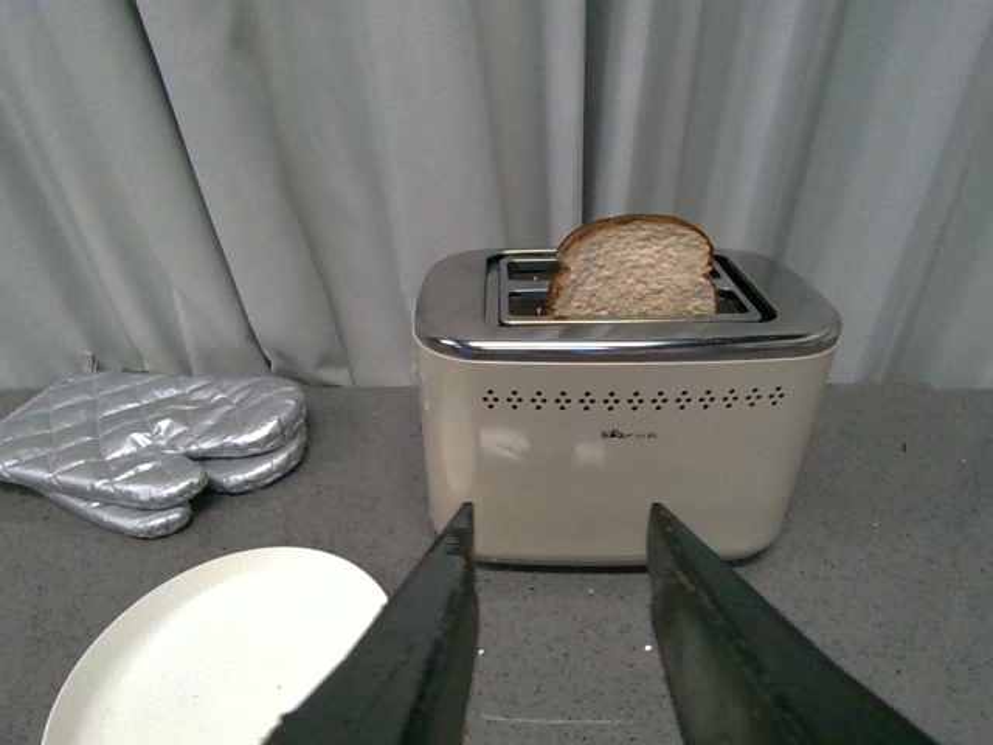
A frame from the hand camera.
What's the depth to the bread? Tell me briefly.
Its depth is about 370 mm.
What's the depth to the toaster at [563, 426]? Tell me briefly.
Its depth is about 353 mm.
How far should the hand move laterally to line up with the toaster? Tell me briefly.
Maybe 29 mm right.
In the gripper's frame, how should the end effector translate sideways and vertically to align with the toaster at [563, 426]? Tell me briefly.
The gripper should go 29 mm right and 130 mm down.
